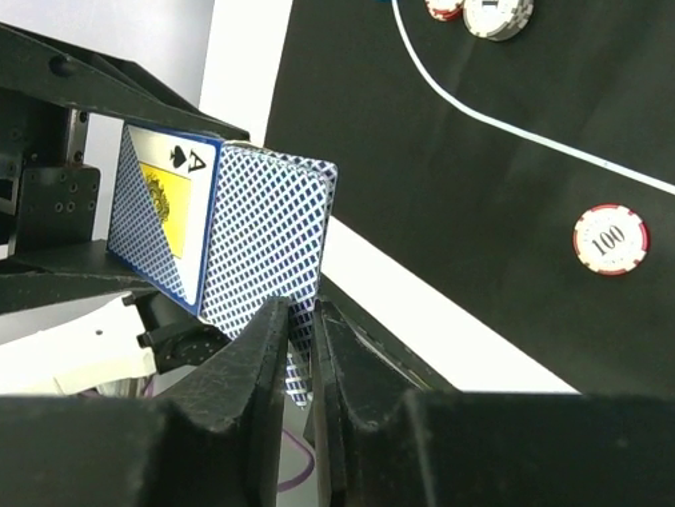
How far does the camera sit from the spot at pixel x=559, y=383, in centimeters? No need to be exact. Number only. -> 34
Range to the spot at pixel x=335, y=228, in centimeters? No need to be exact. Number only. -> 49
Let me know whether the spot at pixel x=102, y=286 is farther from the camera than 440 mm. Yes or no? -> no
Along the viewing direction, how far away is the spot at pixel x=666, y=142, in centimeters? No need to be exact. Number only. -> 28
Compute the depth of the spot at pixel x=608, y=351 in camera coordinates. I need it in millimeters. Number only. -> 312
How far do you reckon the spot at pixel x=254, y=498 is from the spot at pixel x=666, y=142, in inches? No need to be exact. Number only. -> 11
